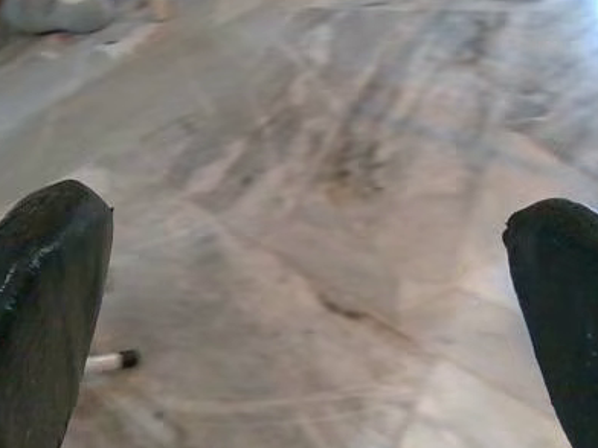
estimated 3D distance, point (229, 147) to point (441, 258) (centimetres) = 50.7
point (392, 119) distance from lens (centimetres) = 124.0
range to point (441, 258) (centimetres) = 97.9
